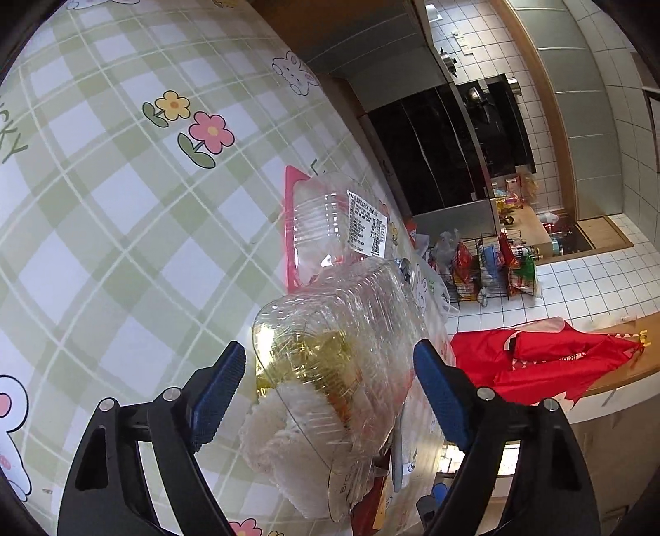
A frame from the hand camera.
Q: Next: the spot at pixel column 365, row 274 or the spot at pixel column 342, row 104, which is closer to the camera?
A: The spot at pixel column 365, row 274, I think.
Q: How far away from the viewer does the spot at pixel column 450, row 248 sit? Answer in m. Roughly is fine.
A: The spot at pixel column 450, row 248 sits about 1.53 meters away.
Q: I want to know how far the spot at pixel column 315, row 326 is from the camera. Answer in m. Roughly is fine.
A: About 0.13 meters.
Q: Judge whether the spot at pixel column 176, row 230 lies more than 0.2 meters away from the camera.
A: No.
Q: I'd like the distance from the camera to the spot at pixel column 153, row 220. Answer in m. Roughly is fine.
A: I'd estimate 0.12 meters.
Q: Length of the straight line joining the spot at pixel column 315, row 326 and the spot at pixel column 365, row 274? Answer in m. Roughly is fine.
A: 0.07 meters or so.
Q: How far from the camera would you say the spot at pixel column 532, row 309 is? Answer in m. Roughly is fine.
A: It's 1.18 meters away.
